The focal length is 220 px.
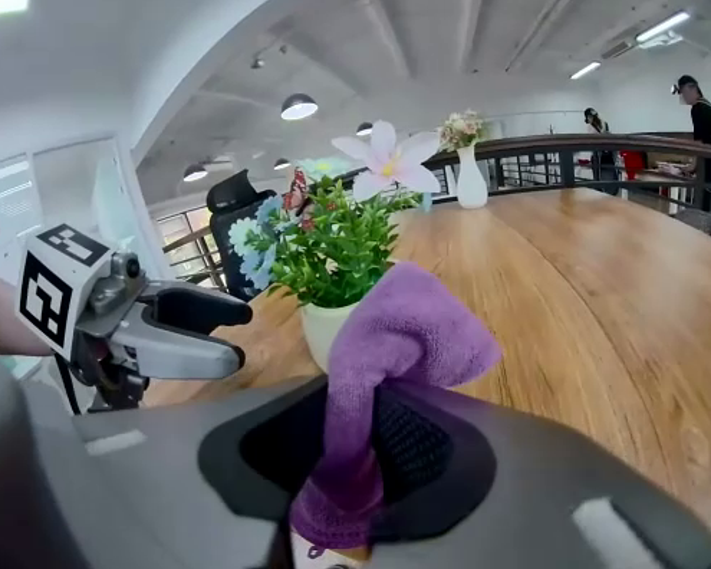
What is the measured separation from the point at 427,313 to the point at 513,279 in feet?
0.789

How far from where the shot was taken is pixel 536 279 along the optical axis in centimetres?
24.0

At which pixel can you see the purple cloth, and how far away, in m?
[398,331], 0.099 m

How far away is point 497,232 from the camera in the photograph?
41.9 centimetres

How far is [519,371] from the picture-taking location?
0.148 metres

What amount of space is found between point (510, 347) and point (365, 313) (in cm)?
15.9

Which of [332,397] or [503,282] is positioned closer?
[332,397]

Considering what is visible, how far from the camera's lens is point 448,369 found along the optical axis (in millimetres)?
99

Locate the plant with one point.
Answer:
(338, 257)

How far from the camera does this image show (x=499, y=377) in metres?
0.151

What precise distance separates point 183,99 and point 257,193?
1.471 m

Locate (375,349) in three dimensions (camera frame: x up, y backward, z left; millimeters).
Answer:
(-30, -98, -9)

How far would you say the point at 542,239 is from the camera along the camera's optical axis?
330 millimetres

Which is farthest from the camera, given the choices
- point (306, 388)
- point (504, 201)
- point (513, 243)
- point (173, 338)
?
point (504, 201)

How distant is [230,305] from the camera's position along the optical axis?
211 millimetres

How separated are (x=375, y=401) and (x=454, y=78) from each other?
21.122ft

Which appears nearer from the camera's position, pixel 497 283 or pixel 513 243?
pixel 497 283

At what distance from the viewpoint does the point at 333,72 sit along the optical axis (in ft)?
10.524

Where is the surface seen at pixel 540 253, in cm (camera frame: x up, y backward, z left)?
(4.6, -29.2, -30.6)
